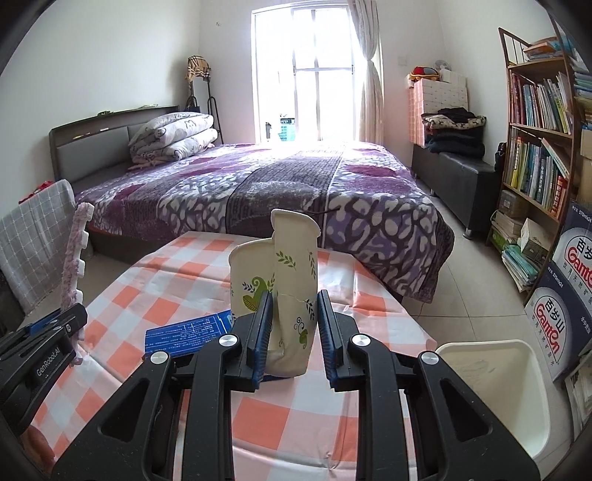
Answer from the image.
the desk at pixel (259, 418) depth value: 19.4 centimeters
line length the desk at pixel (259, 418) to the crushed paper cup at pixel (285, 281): 19.6 centimeters
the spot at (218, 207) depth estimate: 59.1 centimeters
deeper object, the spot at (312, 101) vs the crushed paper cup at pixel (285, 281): the spot at (312, 101)
